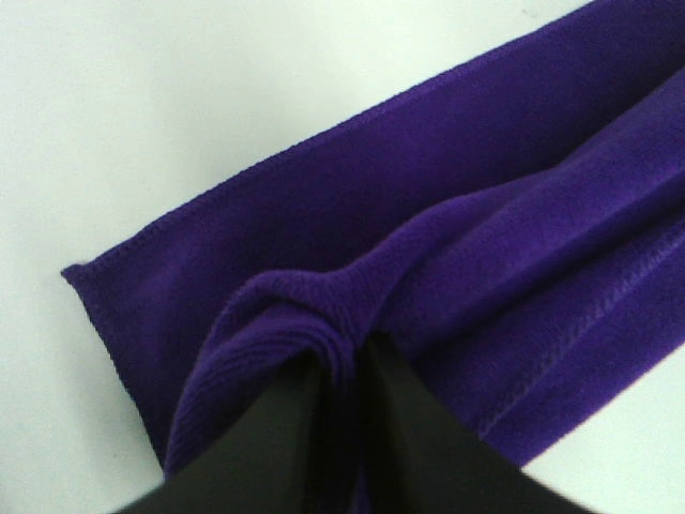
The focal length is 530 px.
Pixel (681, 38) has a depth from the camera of 21.2cm.
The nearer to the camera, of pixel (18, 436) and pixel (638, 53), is pixel (18, 436).
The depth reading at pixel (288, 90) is 21.5cm.
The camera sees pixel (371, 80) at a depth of 21.9cm.
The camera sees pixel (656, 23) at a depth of 21.5cm.
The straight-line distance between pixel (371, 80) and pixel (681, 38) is 12.4cm.
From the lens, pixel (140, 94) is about 21.0cm away.
